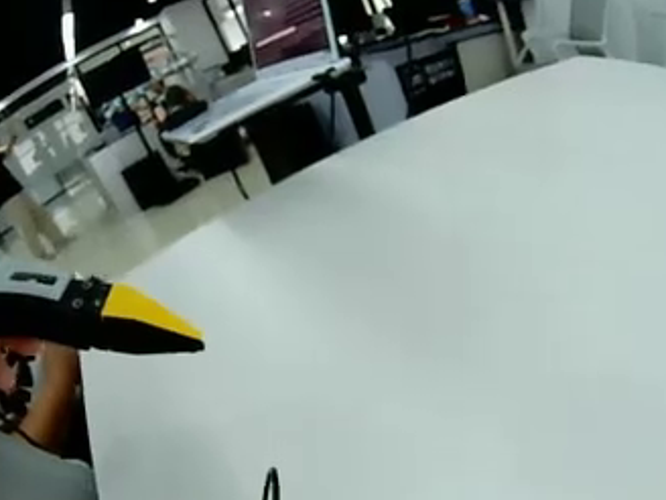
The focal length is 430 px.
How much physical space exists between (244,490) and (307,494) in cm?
3.4

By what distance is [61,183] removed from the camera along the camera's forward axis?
4.420 m

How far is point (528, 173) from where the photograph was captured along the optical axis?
0.394 metres

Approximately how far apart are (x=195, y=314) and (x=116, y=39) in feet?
18.615

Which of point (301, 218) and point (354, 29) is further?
point (354, 29)

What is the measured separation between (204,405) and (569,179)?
36.8cm

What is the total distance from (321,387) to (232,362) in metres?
0.074

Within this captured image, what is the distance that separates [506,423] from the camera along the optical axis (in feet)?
0.586

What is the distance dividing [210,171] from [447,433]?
3734 millimetres

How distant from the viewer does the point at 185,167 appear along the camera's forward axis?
3.715 metres

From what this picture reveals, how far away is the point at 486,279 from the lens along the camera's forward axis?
27.5 cm

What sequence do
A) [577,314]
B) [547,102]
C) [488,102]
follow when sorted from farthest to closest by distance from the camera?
1. [488,102]
2. [547,102]
3. [577,314]

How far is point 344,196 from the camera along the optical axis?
1.524 ft

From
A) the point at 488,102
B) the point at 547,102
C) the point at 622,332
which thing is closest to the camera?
the point at 622,332

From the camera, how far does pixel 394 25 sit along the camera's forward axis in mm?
2247

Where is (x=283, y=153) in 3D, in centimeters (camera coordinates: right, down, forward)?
(-27.9, -57.1, 247.5)

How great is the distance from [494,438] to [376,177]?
35.1 centimetres

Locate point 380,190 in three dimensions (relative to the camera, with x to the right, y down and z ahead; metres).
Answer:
(0.051, -0.064, 0.451)

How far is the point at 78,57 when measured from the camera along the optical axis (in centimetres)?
441.1

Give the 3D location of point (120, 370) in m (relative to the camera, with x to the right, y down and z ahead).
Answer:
(-0.171, 0.094, 0.306)

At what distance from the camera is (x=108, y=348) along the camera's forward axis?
172 mm

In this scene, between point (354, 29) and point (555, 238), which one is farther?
point (354, 29)

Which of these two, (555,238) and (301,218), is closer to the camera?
(555,238)
